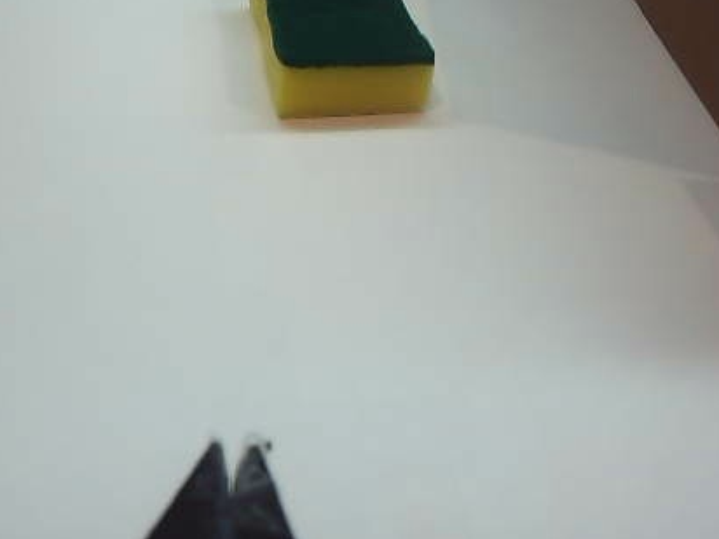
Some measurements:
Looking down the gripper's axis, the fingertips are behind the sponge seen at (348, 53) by 0.26 metres.
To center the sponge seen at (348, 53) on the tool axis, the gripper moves 0.02 metres to the right and 0.05 metres down.
